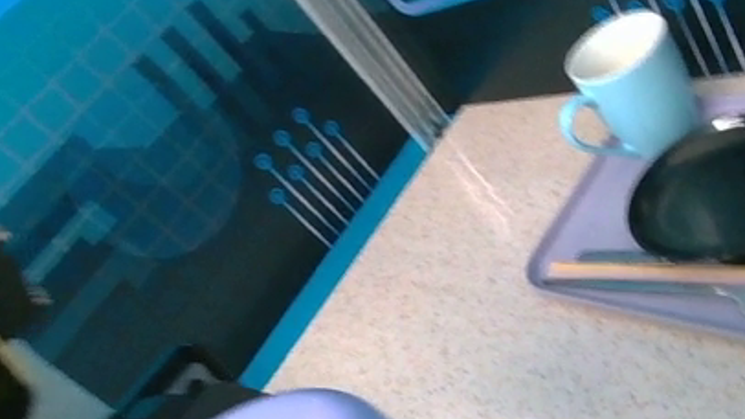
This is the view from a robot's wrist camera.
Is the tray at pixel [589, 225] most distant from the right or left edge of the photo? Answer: left
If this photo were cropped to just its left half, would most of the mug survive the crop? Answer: no
